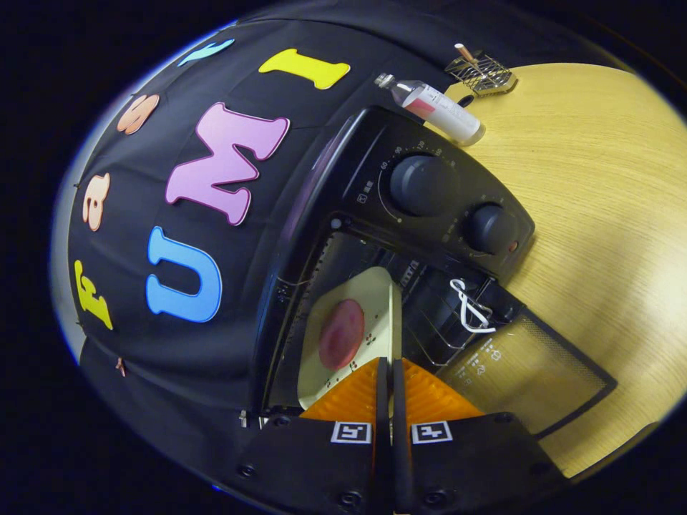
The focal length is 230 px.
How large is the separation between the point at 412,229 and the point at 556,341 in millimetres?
160

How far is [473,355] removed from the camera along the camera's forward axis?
0.626ft

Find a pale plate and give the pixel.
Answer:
(373, 297)

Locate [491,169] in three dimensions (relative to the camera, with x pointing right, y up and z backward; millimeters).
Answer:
(190, 141, -247)

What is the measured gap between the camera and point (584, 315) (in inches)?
3.96

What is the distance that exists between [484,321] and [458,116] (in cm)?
32.4

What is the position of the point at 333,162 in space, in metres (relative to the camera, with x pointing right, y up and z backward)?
(-0.006, 0.050, -0.099)

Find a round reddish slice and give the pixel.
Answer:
(341,332)

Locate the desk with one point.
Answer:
(626, 235)

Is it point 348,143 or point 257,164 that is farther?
point 257,164

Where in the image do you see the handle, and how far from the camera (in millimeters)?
(470,306), 157 millimeters

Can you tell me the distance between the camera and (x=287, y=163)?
1.919 feet

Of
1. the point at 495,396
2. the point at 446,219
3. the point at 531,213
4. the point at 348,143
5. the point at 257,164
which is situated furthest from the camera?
the point at 257,164

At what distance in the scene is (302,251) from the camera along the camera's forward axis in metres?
0.113

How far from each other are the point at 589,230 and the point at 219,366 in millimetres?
1071

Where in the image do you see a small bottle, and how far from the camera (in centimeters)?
[437,106], 24.8 centimeters

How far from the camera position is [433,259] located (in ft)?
0.427

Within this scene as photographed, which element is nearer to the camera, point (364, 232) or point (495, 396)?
point (364, 232)

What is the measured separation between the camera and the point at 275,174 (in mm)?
591

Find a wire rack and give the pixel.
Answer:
(481, 71)

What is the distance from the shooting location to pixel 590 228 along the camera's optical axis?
0.112 metres

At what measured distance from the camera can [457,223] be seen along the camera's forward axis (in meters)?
0.124

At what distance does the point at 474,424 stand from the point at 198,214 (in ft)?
2.441
